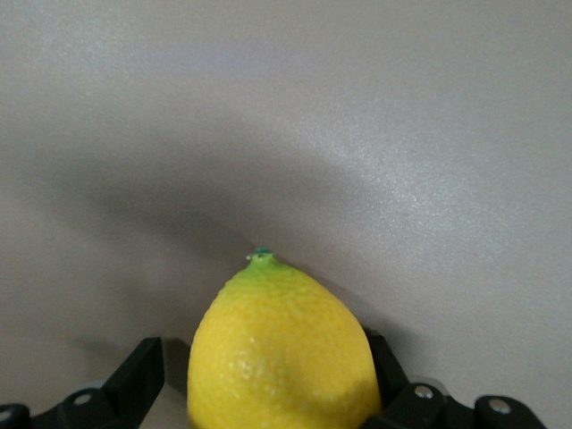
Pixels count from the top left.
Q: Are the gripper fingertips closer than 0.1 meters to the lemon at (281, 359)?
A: yes
